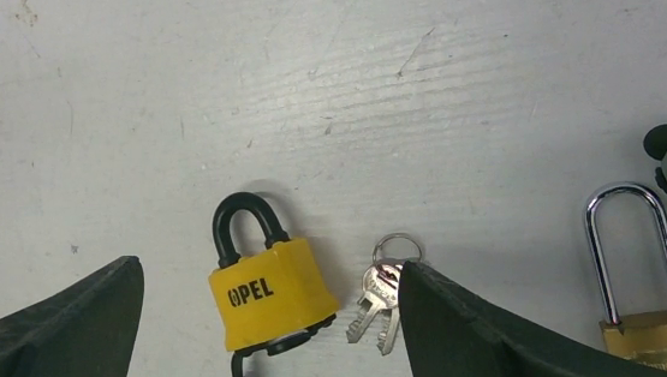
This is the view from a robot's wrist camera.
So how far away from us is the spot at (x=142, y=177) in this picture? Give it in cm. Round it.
Around 25 centimetres.
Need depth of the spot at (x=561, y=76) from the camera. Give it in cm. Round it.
The depth is 19 centimetres.
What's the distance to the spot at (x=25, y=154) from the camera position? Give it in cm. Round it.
About 27 centimetres from the camera.
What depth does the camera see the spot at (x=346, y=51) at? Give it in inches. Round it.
About 8 inches from the camera.
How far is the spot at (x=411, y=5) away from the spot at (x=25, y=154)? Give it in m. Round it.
Approximately 0.22 metres.
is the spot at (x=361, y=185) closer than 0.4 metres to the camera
yes
